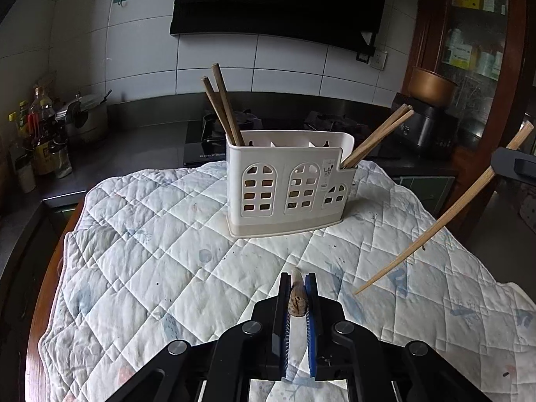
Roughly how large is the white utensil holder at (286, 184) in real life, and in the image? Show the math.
Physical size ≈ 15.8 cm
Edges: (291, 130), (291, 233)
Size in the image = 233 - 130 = 103 px
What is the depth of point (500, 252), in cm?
141.7
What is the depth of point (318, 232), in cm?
39.3
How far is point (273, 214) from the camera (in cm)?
34.7
